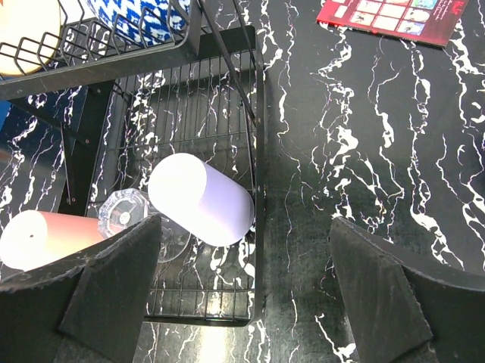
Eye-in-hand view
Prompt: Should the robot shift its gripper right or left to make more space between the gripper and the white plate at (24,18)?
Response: right

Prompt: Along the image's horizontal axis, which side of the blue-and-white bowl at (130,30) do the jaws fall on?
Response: right

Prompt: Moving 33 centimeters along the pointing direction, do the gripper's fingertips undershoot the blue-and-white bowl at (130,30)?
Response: no

